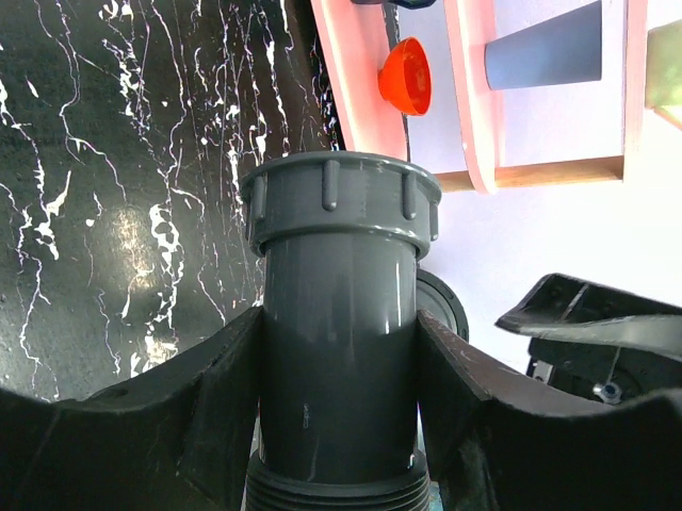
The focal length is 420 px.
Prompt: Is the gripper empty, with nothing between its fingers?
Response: No, it is holding a dark grey tube with a ribbed collar.

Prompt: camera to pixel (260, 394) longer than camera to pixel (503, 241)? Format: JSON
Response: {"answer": false}

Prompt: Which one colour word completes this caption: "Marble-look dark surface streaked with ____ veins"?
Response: White

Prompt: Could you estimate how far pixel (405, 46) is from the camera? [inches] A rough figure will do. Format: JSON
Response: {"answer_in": 24}

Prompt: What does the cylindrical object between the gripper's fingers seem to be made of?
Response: Smooth, rigid plastic

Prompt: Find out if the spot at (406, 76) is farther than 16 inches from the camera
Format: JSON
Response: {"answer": true}

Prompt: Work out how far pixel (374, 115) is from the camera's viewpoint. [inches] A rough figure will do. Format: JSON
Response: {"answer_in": 25}

